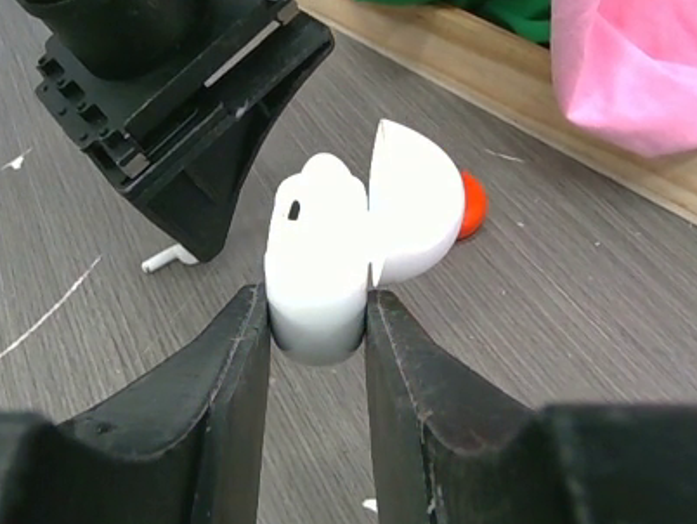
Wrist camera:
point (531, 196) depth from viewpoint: 0.398 meters
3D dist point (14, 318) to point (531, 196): 0.282 meters
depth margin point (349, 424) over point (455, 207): 0.156 meters
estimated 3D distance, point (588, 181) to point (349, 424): 0.223 meters
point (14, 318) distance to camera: 0.310 meters
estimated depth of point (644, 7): 0.401 meters
